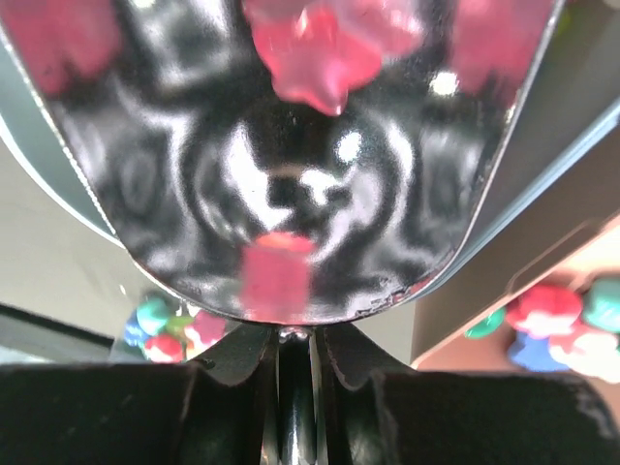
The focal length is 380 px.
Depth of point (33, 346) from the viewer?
16.5 in
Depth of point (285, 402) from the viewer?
3.7 in
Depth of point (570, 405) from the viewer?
1.2 in
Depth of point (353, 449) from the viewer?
1.5 in
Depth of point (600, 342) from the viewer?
5.1 in
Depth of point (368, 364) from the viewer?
2.9 in
